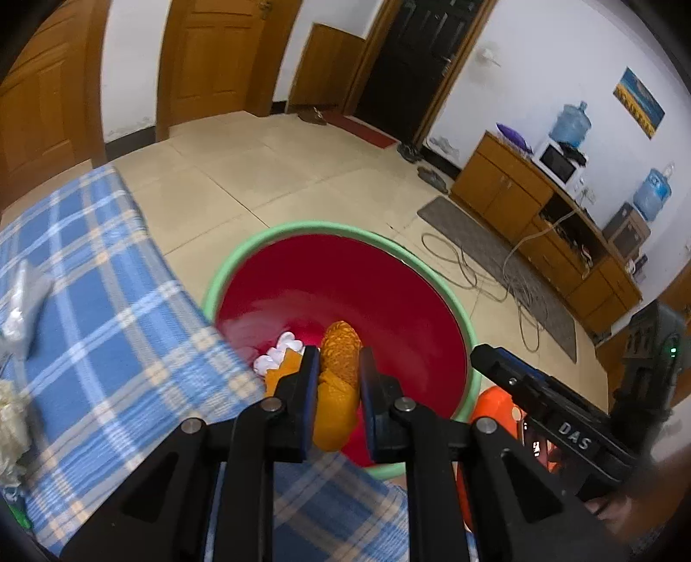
Camera-wise, the red basin near column 345, row 285 or the cabinet wall near column 531, row 207, which is closer?
A: the red basin B: the cabinet wall
A: the red basin

i need the depth for point column 242, row 210
A: 40.9 inches B: 20.9 inches C: 10.7 inches
A: 40.9 inches

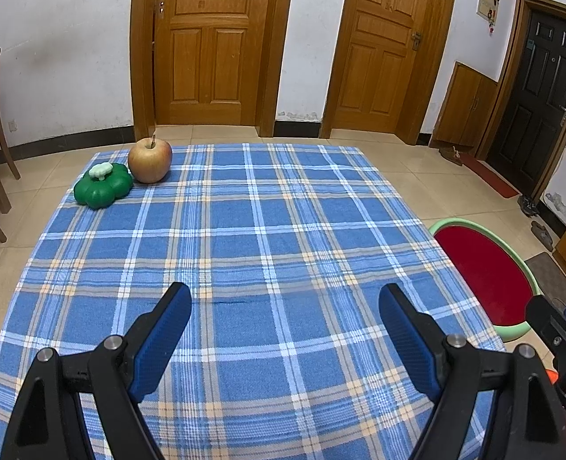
i need the depth for the pale knob near column 100, row 170
A: 12.5 inches B: 7.8 inches
A: 12.5 inches

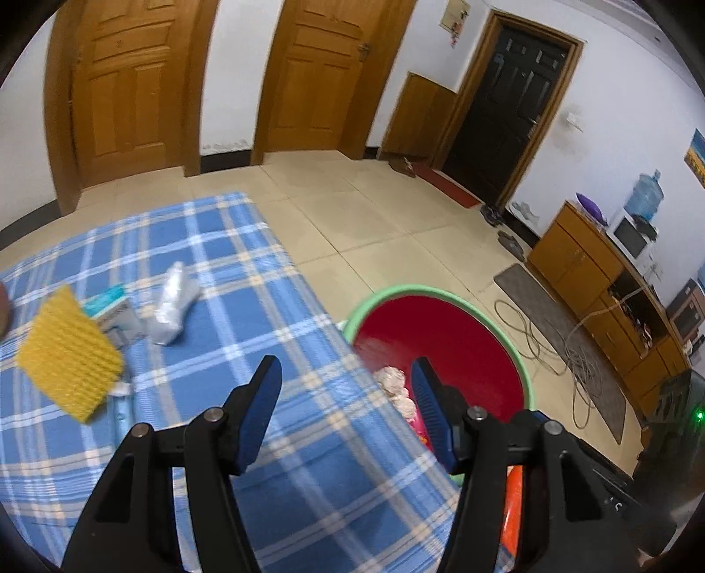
i need the depth for the blue plaid tablecloth near column 246, row 317
A: 17.0 inches B: 9.0 inches
B: 9.0 inches

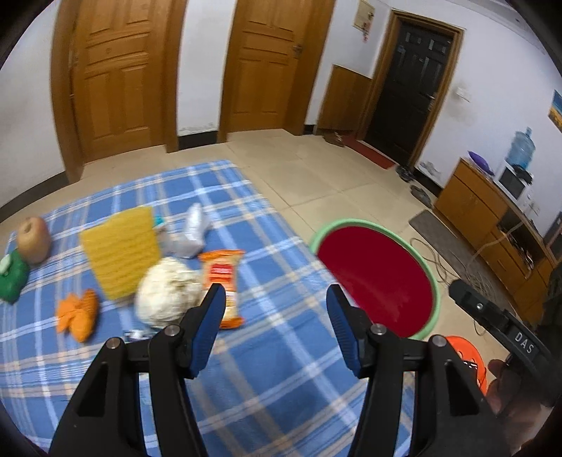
i need the depth for the crumpled white paper ball near column 168, row 291
A: 6.2 inches B: 9.8 inches C: 15.4 inches D: 24.3 inches
A: 6.2 inches

